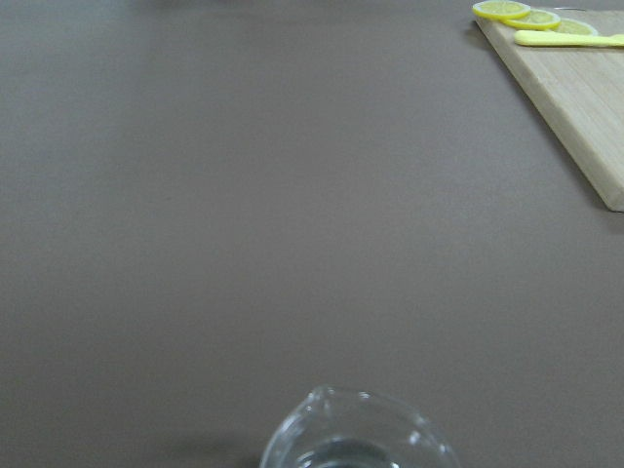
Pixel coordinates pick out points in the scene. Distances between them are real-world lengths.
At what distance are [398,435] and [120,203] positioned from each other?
7.85 inches

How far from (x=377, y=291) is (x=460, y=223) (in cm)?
7.5

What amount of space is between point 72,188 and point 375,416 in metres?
0.22

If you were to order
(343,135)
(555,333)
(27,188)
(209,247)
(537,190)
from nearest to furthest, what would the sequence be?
(555,333) → (209,247) → (27,188) → (537,190) → (343,135)

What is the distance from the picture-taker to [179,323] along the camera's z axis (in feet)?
0.69

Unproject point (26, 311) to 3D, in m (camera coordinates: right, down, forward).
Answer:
(-0.133, 0.037, 0.209)

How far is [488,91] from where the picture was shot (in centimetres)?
38.9

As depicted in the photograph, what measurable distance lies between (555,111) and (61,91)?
38.2 centimetres

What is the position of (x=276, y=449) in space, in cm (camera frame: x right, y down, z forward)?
(-1.3, 7.9, 16.4)

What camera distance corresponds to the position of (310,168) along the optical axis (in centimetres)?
29.8

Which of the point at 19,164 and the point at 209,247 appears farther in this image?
the point at 19,164

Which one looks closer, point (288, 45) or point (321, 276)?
point (321, 276)

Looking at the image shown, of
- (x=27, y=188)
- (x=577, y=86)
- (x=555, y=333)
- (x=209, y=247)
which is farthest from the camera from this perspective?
(x=577, y=86)

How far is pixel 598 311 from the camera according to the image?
0.739 feet

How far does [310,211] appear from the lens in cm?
26.9

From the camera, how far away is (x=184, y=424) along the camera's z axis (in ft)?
0.58

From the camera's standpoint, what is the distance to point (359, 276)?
0.23 metres

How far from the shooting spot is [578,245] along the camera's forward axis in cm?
25.8

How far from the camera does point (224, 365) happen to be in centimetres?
19.5

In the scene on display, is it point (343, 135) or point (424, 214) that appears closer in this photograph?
point (424, 214)

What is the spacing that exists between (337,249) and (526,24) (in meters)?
0.35

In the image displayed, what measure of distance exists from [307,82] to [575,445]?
12.46 inches

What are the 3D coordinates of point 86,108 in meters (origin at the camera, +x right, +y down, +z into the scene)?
(-0.170, -0.093, 0.337)
